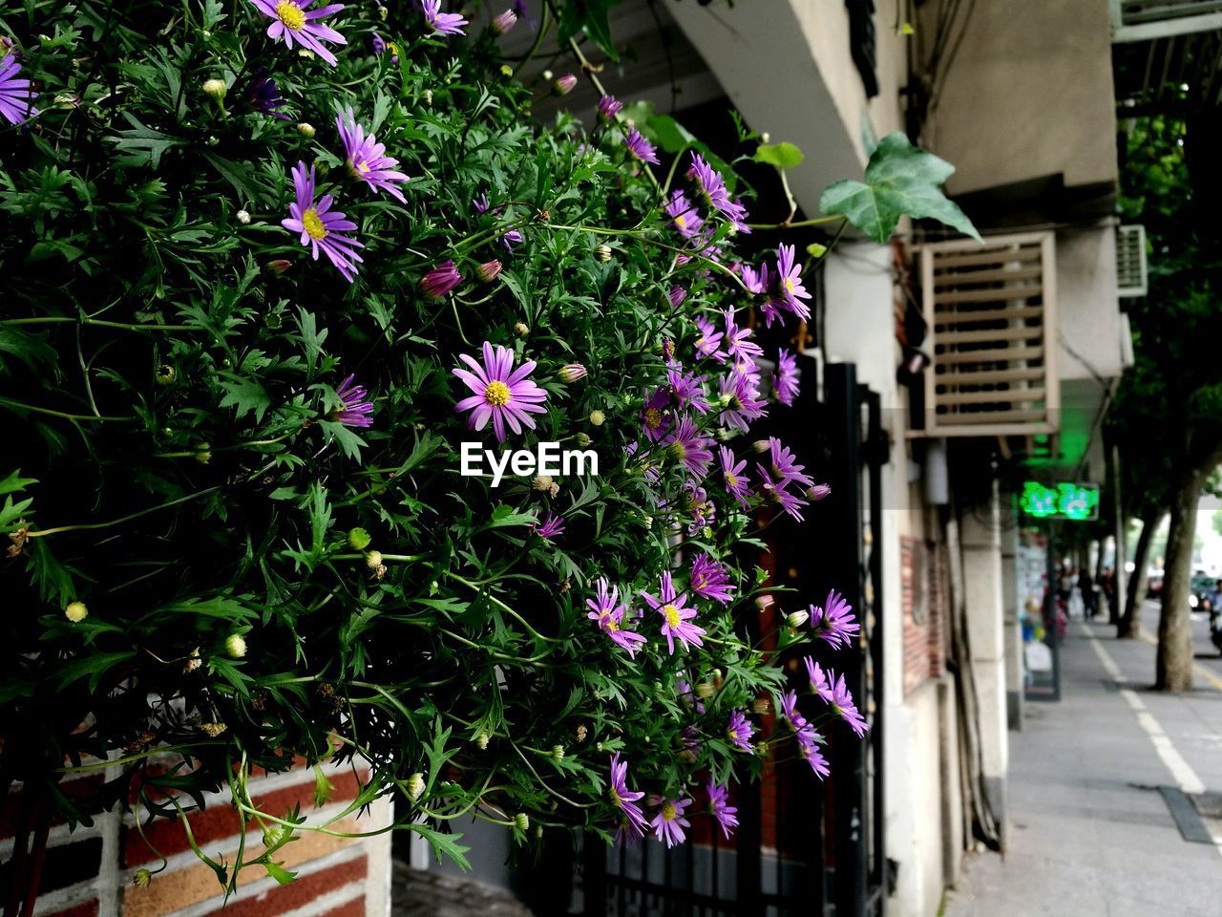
How far back from the lens is the red brick at pixel 223,820? Measure in cm. A rough figure will do. It's 102cm away.
